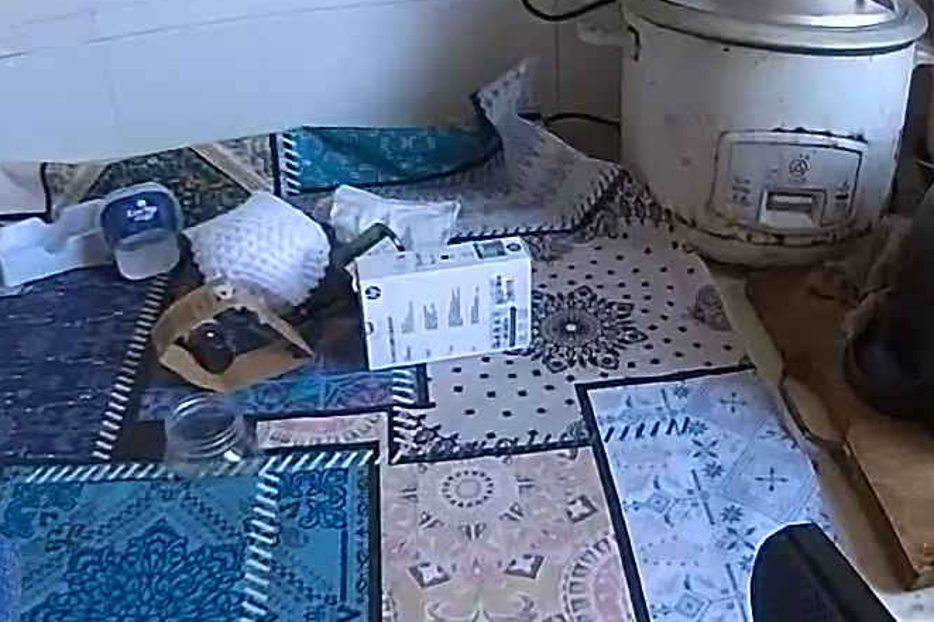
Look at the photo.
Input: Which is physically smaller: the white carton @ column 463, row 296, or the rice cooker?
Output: The white carton.
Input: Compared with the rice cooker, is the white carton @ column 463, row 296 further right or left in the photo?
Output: Left.
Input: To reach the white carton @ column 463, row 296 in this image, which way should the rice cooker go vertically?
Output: Down.
